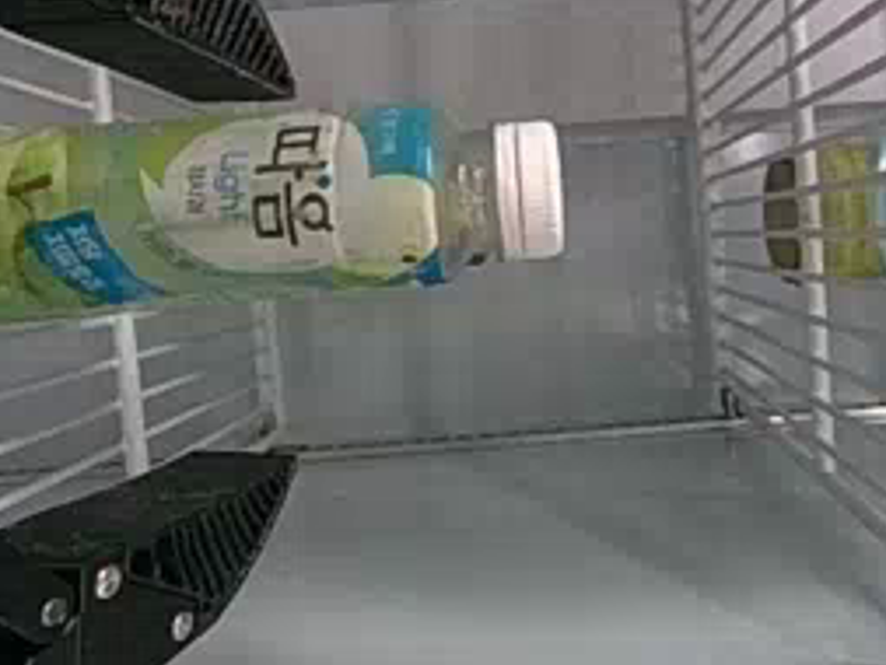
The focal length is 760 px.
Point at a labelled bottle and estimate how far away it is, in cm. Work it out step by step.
Pixel: (96, 218)
Opposite edges: (231, 122), (245, 300)
Span in the image = sqrt((245 - 231)**2 + (300 - 122)**2) = 179 px
Real span ~ 4.9 cm
Distance = focal length * real span / span in the image = 760 * 4.9 / 179 = 20.8 cm
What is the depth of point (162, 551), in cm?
14.2
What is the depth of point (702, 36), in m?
0.453
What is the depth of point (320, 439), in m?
0.483
